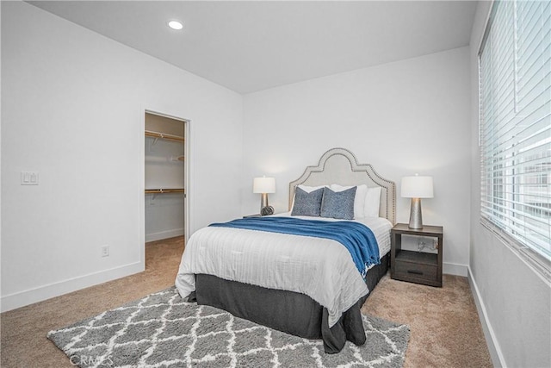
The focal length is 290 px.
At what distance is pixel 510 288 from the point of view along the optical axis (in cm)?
144

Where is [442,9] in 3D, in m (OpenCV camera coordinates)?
(1.53, -1.61, 2.67)

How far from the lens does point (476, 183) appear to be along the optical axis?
2820mm

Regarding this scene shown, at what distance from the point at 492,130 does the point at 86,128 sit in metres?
3.72

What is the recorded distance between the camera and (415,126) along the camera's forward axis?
370cm

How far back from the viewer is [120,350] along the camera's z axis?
1.85 m

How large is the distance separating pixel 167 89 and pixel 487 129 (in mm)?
3651

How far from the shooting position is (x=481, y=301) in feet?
7.50

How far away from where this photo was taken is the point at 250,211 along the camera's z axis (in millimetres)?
5223

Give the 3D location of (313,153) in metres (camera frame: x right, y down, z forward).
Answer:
(0.60, -0.47, 4.50)

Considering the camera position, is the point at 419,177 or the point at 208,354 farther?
the point at 419,177

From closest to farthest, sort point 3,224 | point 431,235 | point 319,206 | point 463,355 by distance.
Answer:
point 463,355, point 3,224, point 431,235, point 319,206

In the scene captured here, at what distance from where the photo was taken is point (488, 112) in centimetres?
229

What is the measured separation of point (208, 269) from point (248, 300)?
431 mm

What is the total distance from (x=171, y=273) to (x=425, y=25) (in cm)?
390

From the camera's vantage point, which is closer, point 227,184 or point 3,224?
point 3,224

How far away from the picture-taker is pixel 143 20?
2.92 m

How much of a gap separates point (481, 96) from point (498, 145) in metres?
0.87

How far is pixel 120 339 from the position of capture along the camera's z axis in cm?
199

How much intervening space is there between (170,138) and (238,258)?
358 cm

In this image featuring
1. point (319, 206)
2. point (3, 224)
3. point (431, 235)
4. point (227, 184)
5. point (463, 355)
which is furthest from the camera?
point (227, 184)

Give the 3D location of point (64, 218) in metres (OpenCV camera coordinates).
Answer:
(-2.11, 0.34, 2.89)

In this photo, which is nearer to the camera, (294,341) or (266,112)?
(294,341)
